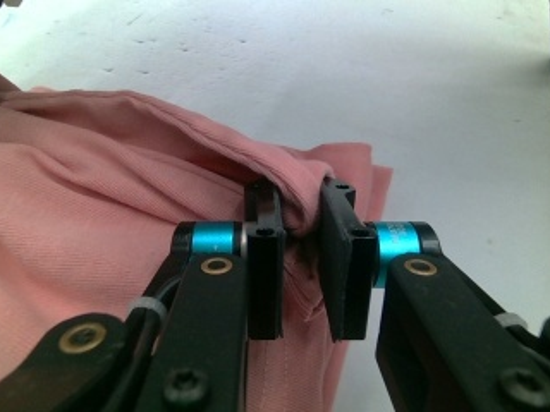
**Question:** Give the 3D distance separating the pink cloth near 55,258 and the point at 456,218. Measure in inches. Just the number.
**Answer:** 6

**Question:** Which is nearer to the camera, would you say: the pink cloth near 55,258 or the point at 523,59?
**Answer:** pink cloth near 55,258

**Question:** distance from camera to the point at 456,218? Measure in inches. Just the number.
**Answer:** 6

**Question:** Report the point-to-point distance between the point at 322,31 and the point at 433,297. Measure in inches. Just the number.
**Answer:** 8

**Question:** I need the actual distance from the point at 418,208 to the point at 523,59, not the on-screen one. Measure in inches. Just the number.
**Answer:** 5

**Question:** What depth does the camera see the point at 521,237 at? Measure in inches. Just the number.
**Answer:** 6

**Question:** Tell me the distance between the camera and the point at 418,208. Measure in inches. Just the number.
**Answer:** 6

